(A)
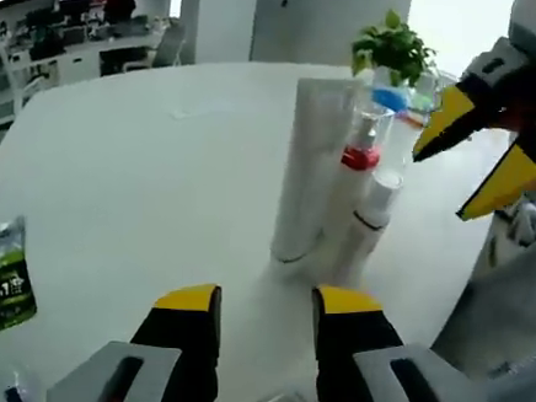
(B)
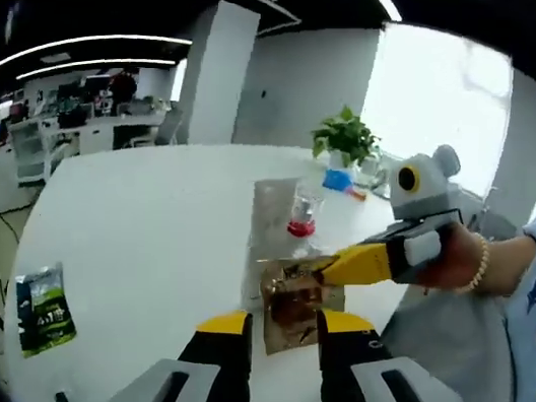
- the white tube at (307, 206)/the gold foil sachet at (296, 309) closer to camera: the gold foil sachet
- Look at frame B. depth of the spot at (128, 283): 0.254 metres
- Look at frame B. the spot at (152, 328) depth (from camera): 0.204 metres
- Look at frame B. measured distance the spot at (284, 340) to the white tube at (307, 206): 0.153 metres
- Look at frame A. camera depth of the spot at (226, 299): 0.224 metres
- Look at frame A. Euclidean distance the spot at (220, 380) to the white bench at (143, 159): 0.337 metres
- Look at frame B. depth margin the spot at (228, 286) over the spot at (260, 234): 0.092 metres
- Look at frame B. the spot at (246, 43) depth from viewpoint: 2.555 metres
